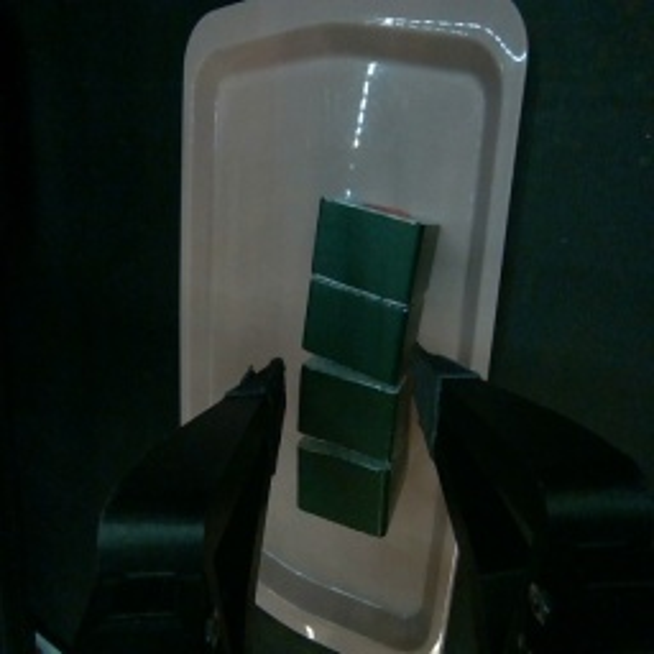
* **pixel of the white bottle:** Not found.
